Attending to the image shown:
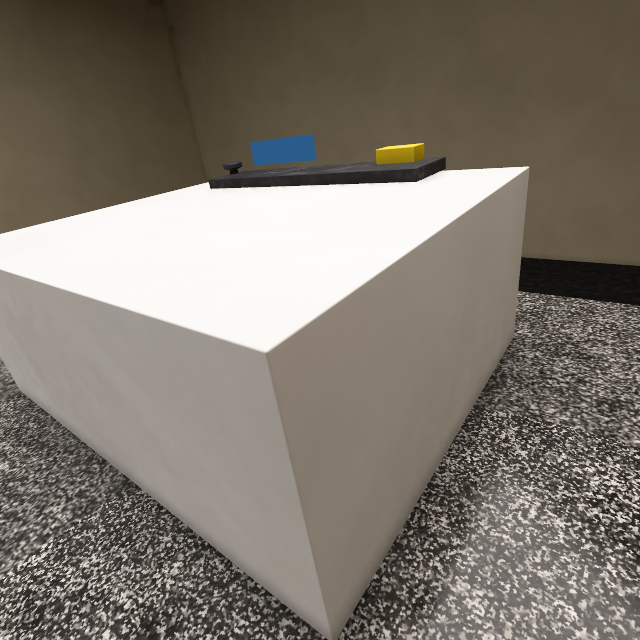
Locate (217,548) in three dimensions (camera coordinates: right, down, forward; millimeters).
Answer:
(-135, 300, 521)

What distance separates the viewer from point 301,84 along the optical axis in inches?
162.22

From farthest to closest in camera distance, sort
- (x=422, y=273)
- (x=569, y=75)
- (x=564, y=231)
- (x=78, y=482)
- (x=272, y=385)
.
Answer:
(x=564, y=231), (x=569, y=75), (x=78, y=482), (x=422, y=273), (x=272, y=385)

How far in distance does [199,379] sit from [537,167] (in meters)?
3.629

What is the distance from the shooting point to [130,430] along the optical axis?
52.7cm

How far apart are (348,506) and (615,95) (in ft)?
11.586

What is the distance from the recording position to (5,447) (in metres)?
0.783

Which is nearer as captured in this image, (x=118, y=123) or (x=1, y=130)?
(x=1, y=130)

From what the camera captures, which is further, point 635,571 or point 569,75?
point 569,75

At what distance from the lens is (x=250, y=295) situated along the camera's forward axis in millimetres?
345

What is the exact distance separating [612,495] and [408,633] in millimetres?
324

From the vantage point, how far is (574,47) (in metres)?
2.746

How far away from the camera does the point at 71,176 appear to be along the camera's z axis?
431.6 centimetres

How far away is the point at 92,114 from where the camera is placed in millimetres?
4372

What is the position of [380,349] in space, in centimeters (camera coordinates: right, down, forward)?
(5.8, 2.8, 38.0)

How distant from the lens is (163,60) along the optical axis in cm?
488.0

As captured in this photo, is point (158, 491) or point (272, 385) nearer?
point (272, 385)

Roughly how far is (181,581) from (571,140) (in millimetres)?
3635

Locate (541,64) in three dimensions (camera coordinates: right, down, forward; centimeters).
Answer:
(161.5, -186.3, 289.1)

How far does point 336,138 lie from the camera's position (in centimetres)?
414.7

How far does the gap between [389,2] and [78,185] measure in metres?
3.615

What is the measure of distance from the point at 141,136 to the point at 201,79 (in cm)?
102.9

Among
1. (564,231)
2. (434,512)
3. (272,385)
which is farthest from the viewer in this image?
(564,231)
